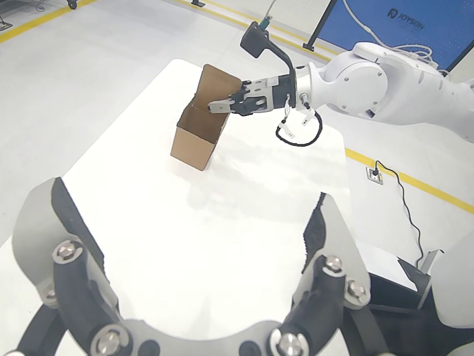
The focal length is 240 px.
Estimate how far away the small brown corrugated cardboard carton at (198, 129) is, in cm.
46.8
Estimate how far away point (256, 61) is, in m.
2.22
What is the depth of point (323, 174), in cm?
61.2
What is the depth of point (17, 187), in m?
1.00
